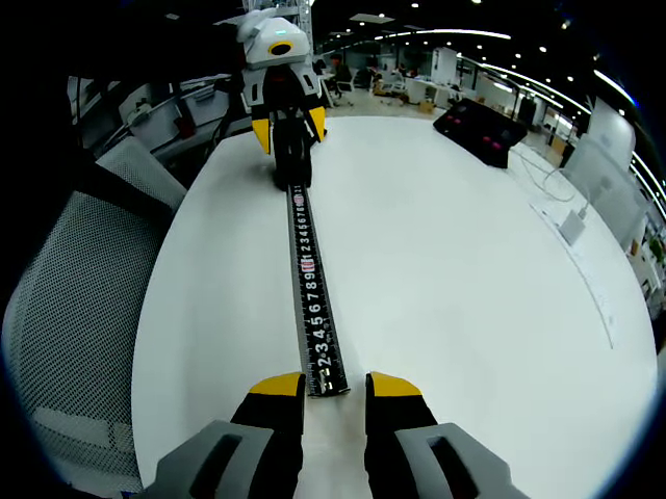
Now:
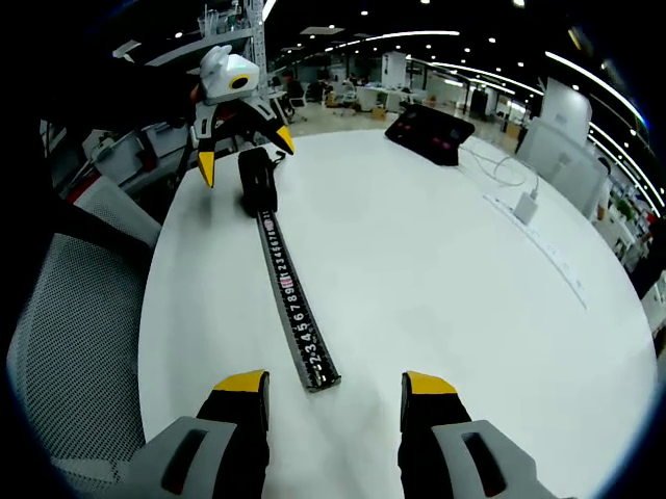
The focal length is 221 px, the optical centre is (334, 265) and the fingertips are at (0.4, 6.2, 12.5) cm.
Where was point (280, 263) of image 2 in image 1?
[304, 243]
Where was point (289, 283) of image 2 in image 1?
[311, 267]
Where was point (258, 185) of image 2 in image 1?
[291, 156]
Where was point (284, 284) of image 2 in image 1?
[305, 267]
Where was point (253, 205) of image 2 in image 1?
[284, 178]
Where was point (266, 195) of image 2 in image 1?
[300, 169]
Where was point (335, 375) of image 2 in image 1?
[344, 385]
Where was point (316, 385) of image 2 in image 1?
[319, 392]
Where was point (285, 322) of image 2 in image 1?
[298, 311]
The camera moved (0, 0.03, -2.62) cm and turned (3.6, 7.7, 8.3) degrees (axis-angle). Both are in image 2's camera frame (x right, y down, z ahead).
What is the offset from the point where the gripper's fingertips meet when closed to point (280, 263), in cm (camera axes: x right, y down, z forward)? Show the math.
Same point in image 1: (304, 243)
Lens distortion: small
With the camera's turn undone = (304, 243) rotated by (-3.6, -7.7, -8.3) degrees = (271, 263)
Disparity in x = 271 - 280 = -9 px, too small to triangulate
Depth ≈ 22.4 cm
Right of the camera = (x - centre x) · depth / focal length = (280 - 334) · 22.4 / 221 = -5.5 cm
Down from the camera = (y - centre y) · depth / focal length = (263 - 265) · 22.4 / 221 = -0.2 cm
From the fingertips = (right, down, depth) - fingertips = (-5.5, -0.2, 22.4) - (0.4, 6.2, 12.5) = (-5.9, -6.4, 9.9) cm
Is that point where the fingertips would close? no
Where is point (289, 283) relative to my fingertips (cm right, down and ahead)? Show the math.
Same point in image 1: (311, 267)
Lens distortion: small
With the camera's turn undone = (311, 267) rotated by (-3.6, -7.7, -8.3) degrees = (282, 287)
Disparity in x = 282 - 289 = -7 px, too small to triangulate
Depth ≈ 20.6 cm
Right of the camera = (x - centre x) · depth / focal length = (289 - 334) · 20.6 / 221 = -4.2 cm
Down from the camera = (y - centre y) · depth / focal length = (283 - 265) · 20.6 / 221 = 1.7 cm
From the fingertips = (right, down, depth) - fingertips = (-4.2, 1.7, 20.6) - (0.4, 6.2, 12.5) = (-4.6, -4.5, 8.1) cm
Is that point where the fingertips would close? no
